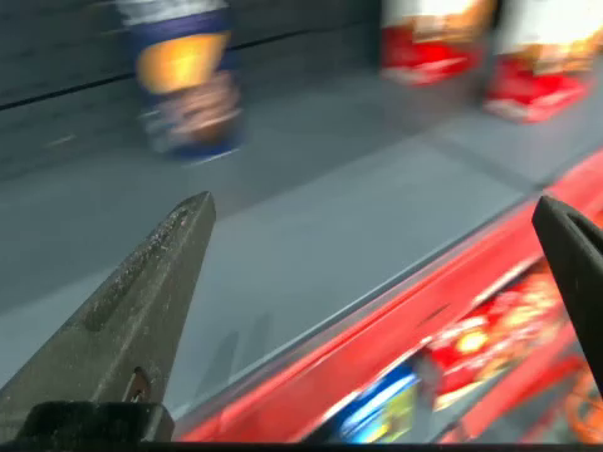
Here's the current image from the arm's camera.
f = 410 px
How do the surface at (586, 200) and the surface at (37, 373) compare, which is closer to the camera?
I'd say the surface at (37, 373).

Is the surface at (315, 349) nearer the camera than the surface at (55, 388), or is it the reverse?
The surface at (55, 388) is closer.

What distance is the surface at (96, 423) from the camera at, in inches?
2.6 inches, roughly.

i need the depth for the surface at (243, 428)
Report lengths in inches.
Depth: 8.7 inches.

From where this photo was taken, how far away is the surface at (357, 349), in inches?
Around 9.7 inches.

